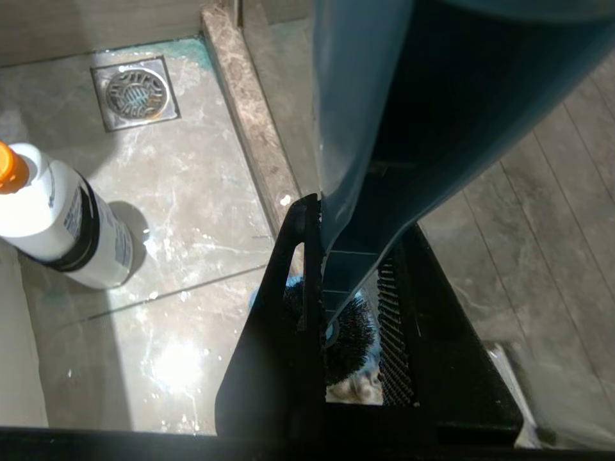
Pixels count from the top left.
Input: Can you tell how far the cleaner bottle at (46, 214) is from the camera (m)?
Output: Looks like 0.279 m.
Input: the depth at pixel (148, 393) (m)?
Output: Approximately 0.420 m.
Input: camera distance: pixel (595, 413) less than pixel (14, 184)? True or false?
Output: False.
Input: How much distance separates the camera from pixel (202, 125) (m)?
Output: Estimated at 0.509 m.
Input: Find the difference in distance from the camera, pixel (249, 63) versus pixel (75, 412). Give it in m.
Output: My estimate is 0.089 m.
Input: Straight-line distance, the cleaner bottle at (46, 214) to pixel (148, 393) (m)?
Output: Around 0.228 m, point to point.
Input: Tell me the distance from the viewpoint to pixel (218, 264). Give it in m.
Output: Looks like 0.474 m.
